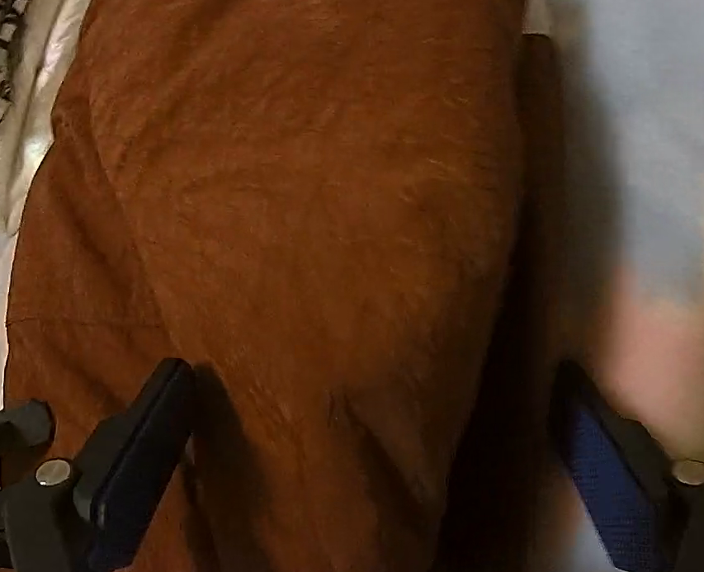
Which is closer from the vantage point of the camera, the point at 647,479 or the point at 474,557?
the point at 647,479

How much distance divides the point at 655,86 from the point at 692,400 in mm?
84

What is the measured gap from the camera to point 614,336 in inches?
4.61

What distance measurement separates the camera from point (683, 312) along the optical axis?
0.106 metres

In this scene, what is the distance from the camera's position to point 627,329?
115mm

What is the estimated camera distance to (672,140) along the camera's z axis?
11.2 centimetres

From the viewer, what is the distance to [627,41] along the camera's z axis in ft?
0.401

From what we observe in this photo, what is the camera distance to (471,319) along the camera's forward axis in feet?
0.325

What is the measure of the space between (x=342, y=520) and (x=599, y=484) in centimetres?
5.3

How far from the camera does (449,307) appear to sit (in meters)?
0.097

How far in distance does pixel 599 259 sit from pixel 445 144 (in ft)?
0.178

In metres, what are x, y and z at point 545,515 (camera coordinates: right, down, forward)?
(0.048, 0.059, 0.115)

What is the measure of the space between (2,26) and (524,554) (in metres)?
0.709

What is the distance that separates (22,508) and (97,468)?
0.70 inches

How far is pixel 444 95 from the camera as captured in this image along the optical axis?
10.7cm

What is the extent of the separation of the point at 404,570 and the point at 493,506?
0.035 m

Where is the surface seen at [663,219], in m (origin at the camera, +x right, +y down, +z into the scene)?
(0.079, -0.015, 0.112)

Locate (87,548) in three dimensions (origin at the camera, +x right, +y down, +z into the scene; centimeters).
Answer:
(-4.2, 4.3, 6.7)

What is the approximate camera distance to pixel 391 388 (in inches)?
3.80

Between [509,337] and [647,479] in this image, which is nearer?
[647,479]
